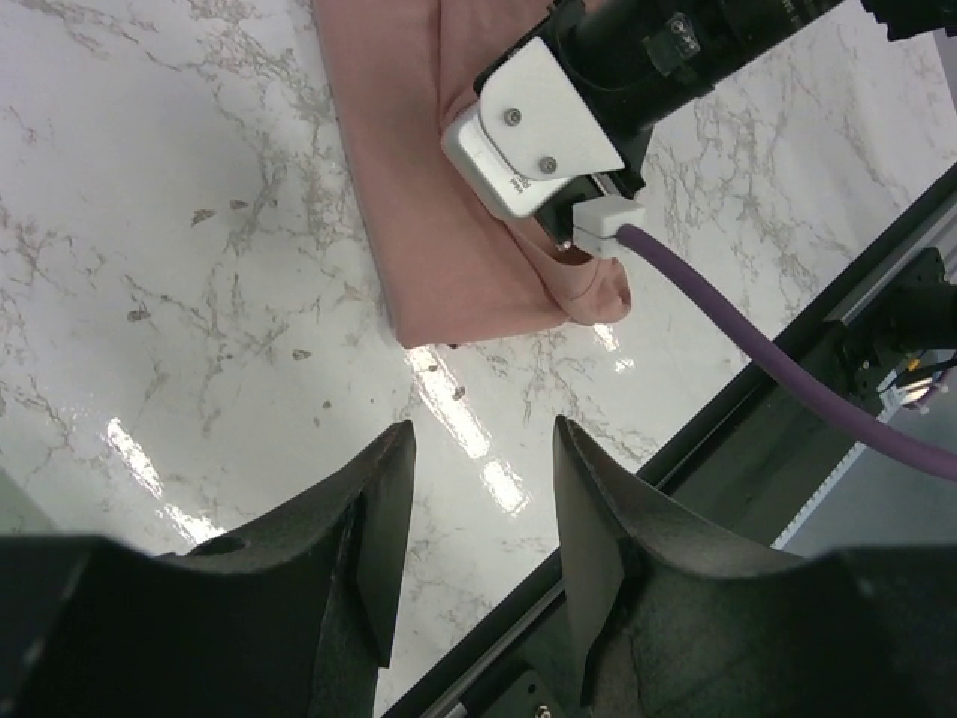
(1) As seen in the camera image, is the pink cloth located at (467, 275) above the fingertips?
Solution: Yes.
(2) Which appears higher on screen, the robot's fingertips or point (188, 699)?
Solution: The robot's fingertips are higher in the image.
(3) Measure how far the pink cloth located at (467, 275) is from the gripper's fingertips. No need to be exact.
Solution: 21 centimeters from the fingertips.
